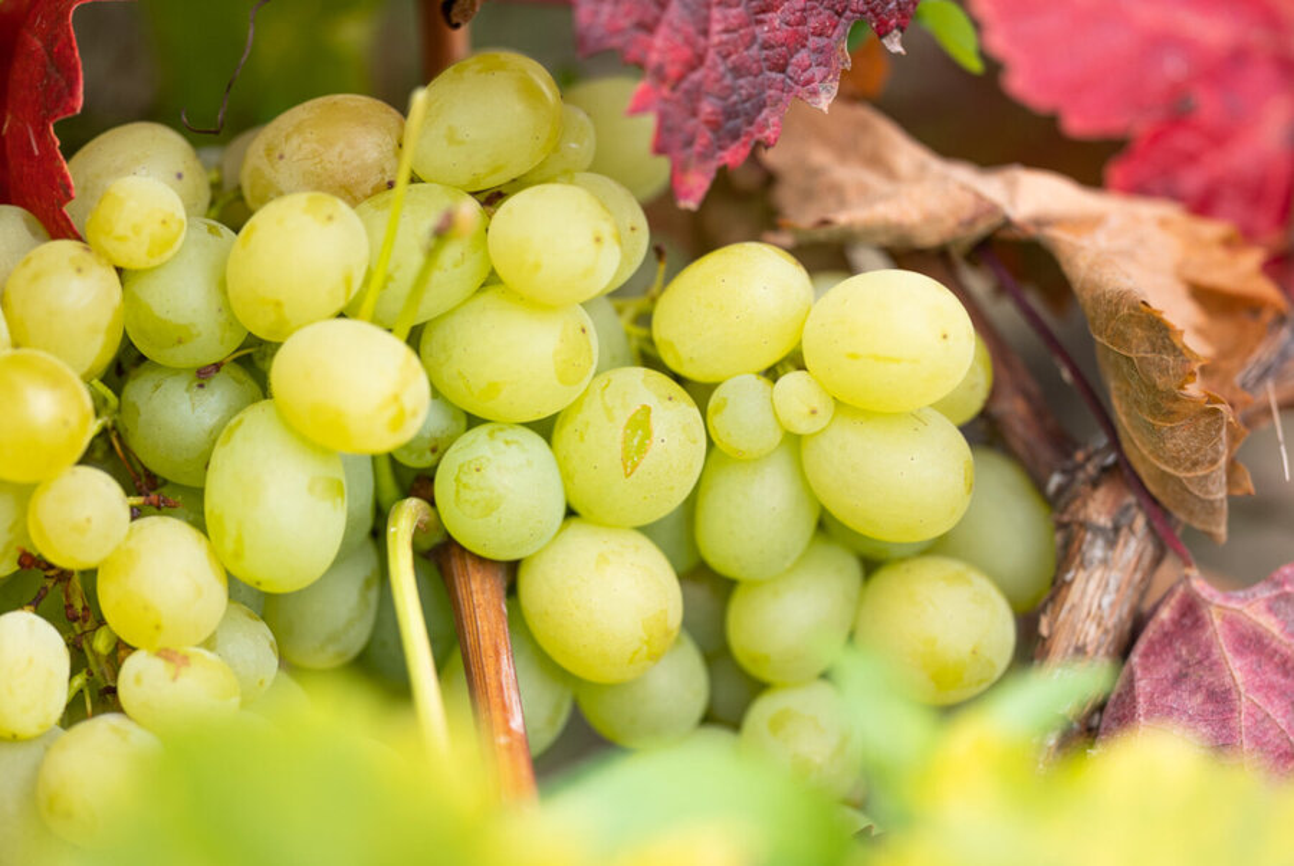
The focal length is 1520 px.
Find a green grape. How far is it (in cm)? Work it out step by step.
Location: (273, 501)
Edge pixels: (252, 406), (291, 587)
Apparent size = sqrt((291 - 252)**2 + (587 - 406)**2) = 185 px
Physical size ~ 2.1 cm
Depth = focal length * physical size / apparent size = 1520 * 2.1 / 185 = 17.3 cm
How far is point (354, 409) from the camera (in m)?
0.163
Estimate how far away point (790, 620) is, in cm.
21.2
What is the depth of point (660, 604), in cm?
19.4
